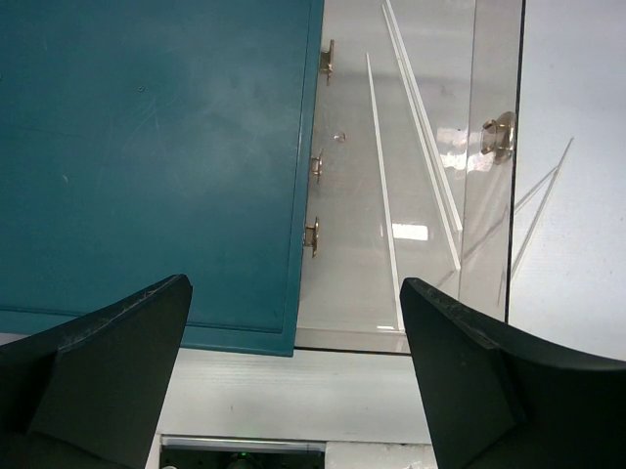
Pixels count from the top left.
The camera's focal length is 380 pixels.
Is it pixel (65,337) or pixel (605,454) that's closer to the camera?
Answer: pixel (605,454)
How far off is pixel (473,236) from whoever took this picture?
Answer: 47.6 centimeters
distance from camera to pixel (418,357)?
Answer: 12.9 centimeters
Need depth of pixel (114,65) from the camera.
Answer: 24.8 centimeters
